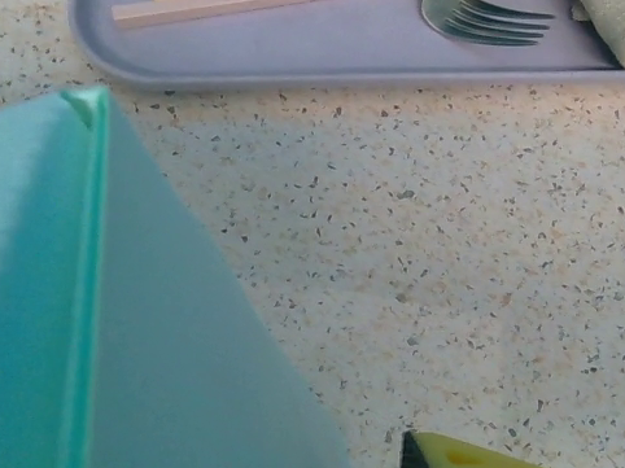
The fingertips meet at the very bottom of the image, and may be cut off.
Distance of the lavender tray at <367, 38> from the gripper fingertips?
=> Roughly 0.192 meters
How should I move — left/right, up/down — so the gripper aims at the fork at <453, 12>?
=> Right 0.055 meters; up 0.076 meters
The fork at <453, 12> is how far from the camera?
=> Roughly 0.230 meters
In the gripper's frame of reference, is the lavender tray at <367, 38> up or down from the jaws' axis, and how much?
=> Up 0.065 meters
